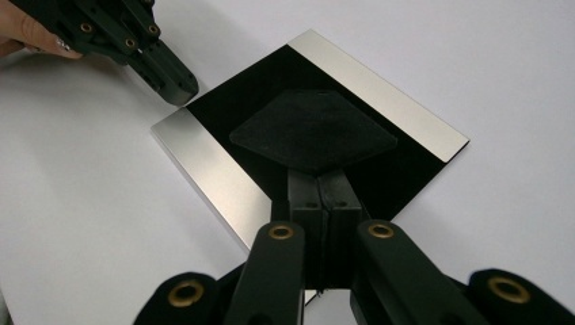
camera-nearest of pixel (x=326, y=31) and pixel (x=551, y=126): pixel (x=551, y=126)
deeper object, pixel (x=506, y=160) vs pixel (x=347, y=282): pixel (x=506, y=160)
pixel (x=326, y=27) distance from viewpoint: 27cm
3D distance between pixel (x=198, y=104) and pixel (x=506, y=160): 22cm
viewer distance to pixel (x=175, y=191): 19cm
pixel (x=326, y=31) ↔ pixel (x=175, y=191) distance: 19cm
